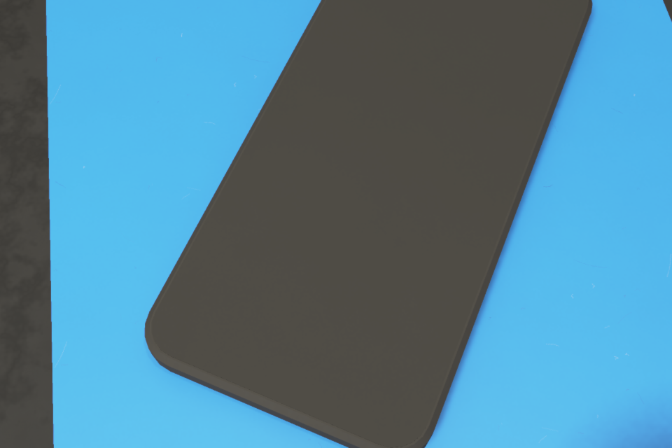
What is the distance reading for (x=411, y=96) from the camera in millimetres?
246

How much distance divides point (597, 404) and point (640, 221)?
0.05 m

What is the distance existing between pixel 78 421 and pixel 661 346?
0.14 meters

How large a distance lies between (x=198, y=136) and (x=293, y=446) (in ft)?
0.30

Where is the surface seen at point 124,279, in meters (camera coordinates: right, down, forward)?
(-0.054, 0.014, 0.230)

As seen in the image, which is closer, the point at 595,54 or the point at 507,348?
the point at 507,348

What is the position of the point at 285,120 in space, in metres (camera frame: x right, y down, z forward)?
(-0.014, -0.028, 0.242)

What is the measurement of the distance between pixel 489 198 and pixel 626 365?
54 mm

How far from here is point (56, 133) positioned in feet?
0.82

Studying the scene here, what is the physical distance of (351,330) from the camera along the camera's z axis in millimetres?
216

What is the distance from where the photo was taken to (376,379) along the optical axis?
0.690 feet

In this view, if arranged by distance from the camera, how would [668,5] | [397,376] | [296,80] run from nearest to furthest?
[397,376], [296,80], [668,5]

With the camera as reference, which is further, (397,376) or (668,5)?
(668,5)

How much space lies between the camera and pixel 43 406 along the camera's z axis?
0.67 metres

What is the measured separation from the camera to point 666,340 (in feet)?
0.73

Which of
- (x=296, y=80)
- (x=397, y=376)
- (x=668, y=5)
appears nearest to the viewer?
(x=397, y=376)

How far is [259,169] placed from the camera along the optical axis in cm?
23.6

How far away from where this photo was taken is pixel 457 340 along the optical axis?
0.704 ft

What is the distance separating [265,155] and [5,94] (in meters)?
0.63

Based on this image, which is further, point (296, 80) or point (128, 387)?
point (296, 80)

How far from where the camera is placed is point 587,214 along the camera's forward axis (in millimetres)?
239

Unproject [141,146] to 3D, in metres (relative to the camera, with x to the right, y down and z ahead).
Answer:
(-0.054, -0.022, 0.248)

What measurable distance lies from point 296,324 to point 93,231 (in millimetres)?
62
